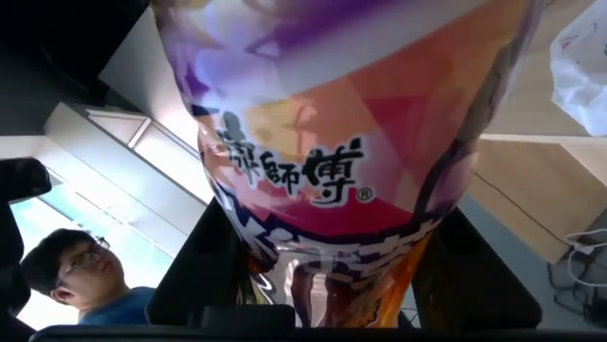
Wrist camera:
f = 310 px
Q: the depth at the point at column 539, row 232? Answer in m.
A: 1.26 m.
Q: what is distance of the point at column 579, row 308 to the camera
Answer in m.
A: 1.11 m.
Q: What distance separates the point at column 501, row 169 from the camera? Answer in m.
A: 1.22 m.
